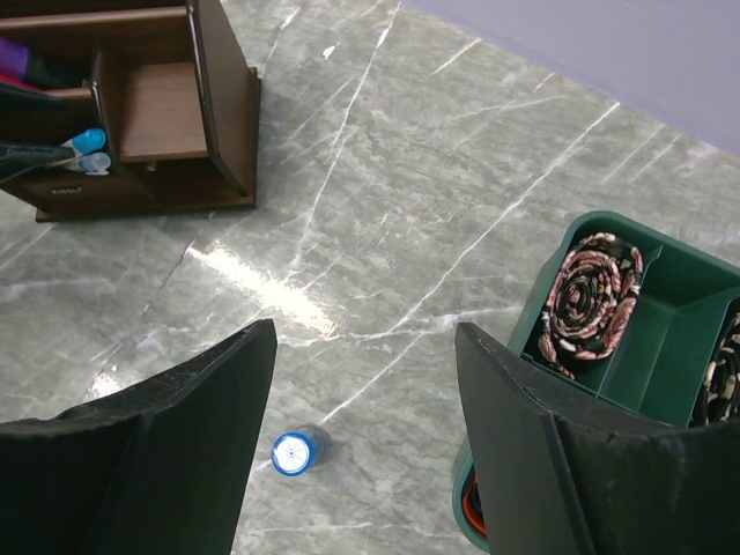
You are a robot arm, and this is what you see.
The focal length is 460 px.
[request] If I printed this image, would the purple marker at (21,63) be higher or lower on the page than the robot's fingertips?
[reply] The purple marker at (21,63) is higher in the image.
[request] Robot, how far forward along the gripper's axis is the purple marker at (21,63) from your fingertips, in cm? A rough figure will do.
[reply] About 24 centimeters, forward only.
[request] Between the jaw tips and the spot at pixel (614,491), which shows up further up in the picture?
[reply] The jaw tips are further up in the picture.
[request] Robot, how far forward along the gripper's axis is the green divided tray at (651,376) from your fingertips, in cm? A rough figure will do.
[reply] About 9 centimeters, forward only.
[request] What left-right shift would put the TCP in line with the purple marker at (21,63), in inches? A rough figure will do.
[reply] 10 inches to the left.
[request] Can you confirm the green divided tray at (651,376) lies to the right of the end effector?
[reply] Yes
